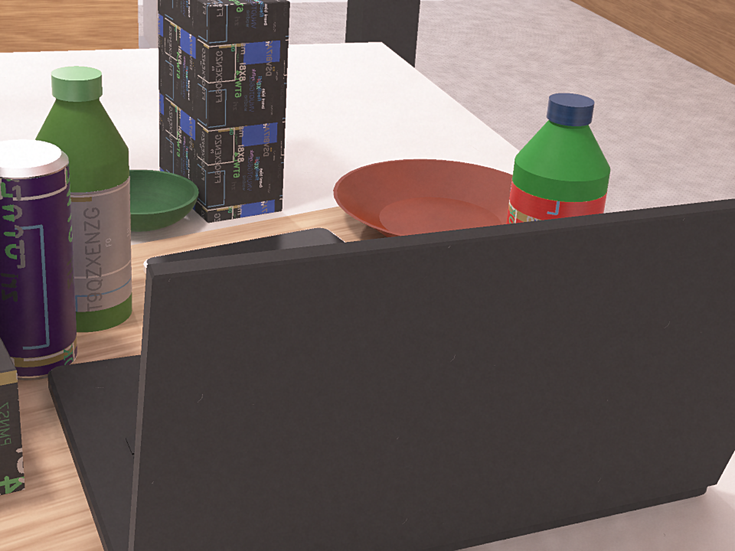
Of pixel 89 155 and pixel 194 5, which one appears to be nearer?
pixel 89 155

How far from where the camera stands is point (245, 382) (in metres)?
0.460

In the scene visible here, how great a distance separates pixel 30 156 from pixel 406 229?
1.139 feet

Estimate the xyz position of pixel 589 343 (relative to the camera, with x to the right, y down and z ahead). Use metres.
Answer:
(0.096, 0.030, 0.524)

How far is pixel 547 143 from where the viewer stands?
31.24 inches

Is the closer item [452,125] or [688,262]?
[688,262]

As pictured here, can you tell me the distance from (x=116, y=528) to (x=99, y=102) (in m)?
0.278

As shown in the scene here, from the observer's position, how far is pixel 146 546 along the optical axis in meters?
0.505

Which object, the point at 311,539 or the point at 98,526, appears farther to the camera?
the point at 98,526

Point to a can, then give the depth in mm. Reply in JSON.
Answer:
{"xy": [36, 258], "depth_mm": 680}

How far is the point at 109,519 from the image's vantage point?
585 millimetres

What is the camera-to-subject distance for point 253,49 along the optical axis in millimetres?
897

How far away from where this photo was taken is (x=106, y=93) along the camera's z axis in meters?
1.210

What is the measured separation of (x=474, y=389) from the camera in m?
0.516

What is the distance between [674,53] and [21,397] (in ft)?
15.342

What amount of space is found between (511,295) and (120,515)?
232mm

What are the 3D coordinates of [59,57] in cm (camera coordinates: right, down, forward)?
(-33.4, -23.7, 131.3)

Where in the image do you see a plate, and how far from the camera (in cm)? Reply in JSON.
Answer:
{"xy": [424, 196], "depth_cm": 100.7}

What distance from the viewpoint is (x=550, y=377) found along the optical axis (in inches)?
20.89
